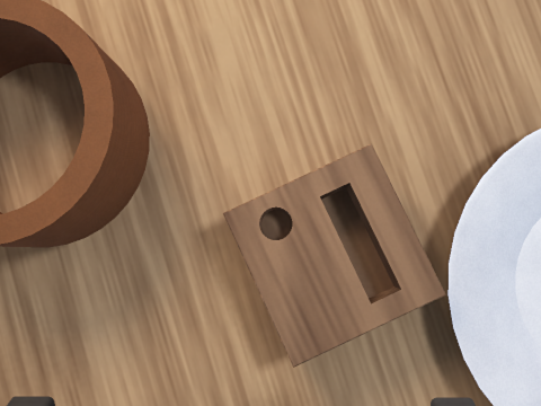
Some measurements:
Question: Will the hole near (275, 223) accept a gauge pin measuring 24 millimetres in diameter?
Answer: no

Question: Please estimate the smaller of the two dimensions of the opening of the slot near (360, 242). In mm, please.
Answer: 13

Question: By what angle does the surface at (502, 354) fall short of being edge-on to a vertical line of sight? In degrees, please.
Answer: 67

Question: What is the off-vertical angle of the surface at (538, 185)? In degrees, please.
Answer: 66

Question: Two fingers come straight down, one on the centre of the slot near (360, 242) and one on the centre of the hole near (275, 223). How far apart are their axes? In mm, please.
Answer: 34

